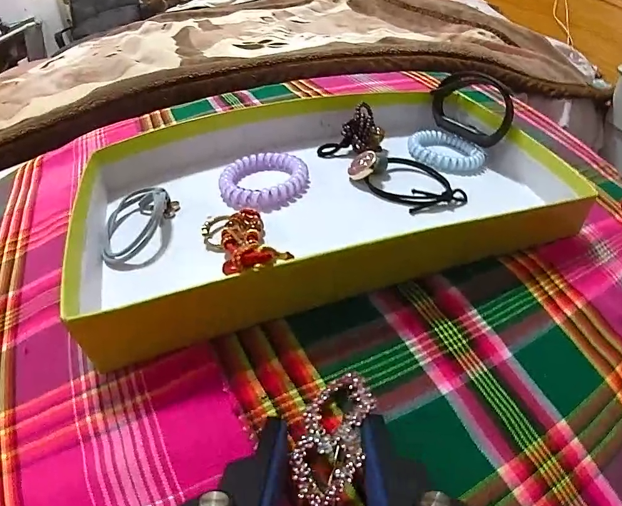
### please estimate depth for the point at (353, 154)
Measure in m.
I'd say 0.25 m.

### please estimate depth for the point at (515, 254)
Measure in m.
I'd say 0.19 m.

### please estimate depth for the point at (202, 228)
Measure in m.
I'd say 0.19 m.

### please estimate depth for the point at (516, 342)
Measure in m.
I'd say 0.15 m.

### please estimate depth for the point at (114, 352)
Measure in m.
I'd say 0.13 m.

